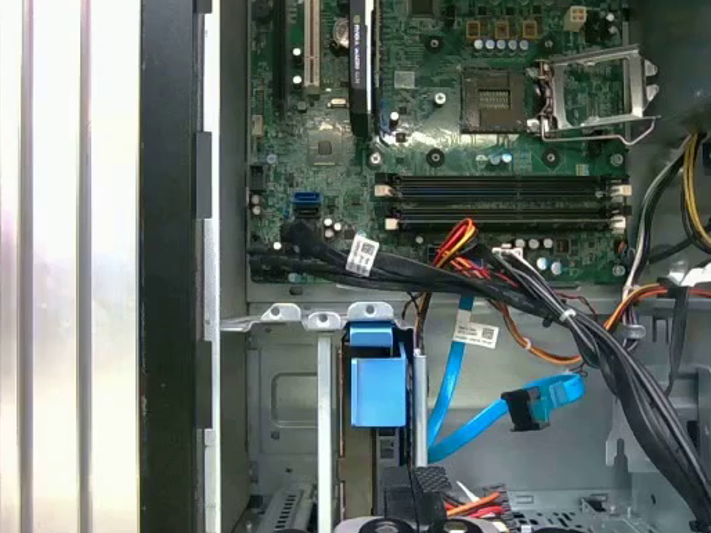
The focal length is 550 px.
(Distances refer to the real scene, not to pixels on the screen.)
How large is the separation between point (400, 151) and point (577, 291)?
0.15 meters

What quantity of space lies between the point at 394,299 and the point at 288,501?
140mm

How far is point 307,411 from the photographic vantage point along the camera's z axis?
0.36 meters

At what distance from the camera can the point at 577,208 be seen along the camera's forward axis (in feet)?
1.13

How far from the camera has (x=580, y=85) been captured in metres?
0.36

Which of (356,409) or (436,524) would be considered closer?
(436,524)

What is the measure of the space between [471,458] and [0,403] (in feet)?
1.05

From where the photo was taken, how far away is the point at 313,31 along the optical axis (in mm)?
351

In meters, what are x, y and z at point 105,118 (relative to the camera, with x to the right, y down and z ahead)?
(-0.170, -0.101, 0.382)

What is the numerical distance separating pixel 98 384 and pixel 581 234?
13.24 inches

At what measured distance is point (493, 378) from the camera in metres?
0.36

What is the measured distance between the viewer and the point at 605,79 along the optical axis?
0.36 meters

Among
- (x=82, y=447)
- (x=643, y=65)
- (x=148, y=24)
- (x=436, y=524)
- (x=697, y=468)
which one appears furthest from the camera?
(x=82, y=447)

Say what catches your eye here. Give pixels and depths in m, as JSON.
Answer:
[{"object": "disk", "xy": [379, 389], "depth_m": 0.210}]

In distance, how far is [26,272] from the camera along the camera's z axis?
37.7 centimetres

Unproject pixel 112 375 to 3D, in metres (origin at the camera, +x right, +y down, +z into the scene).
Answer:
(-0.164, 0.074, 0.373)

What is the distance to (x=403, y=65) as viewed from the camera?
0.36 m

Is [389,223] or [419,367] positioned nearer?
[419,367]
